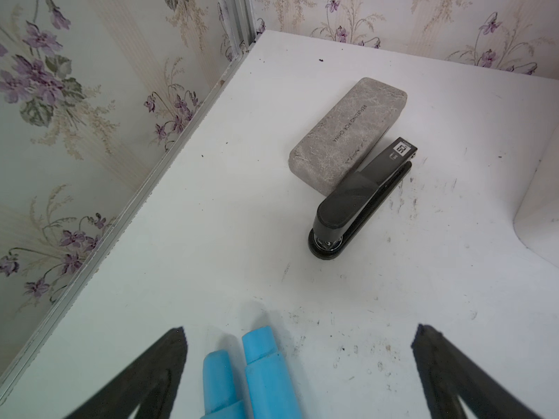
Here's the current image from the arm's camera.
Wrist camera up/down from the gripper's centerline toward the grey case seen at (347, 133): Up.
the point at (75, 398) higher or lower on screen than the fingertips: Lower.
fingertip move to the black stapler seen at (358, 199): Right: 4.9 cm, up: 0.1 cm, forward: 12.2 cm.
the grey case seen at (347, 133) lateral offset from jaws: Right: 5.2 cm.
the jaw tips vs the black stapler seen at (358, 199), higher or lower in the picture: Lower.
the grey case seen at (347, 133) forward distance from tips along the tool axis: 20.7 cm.
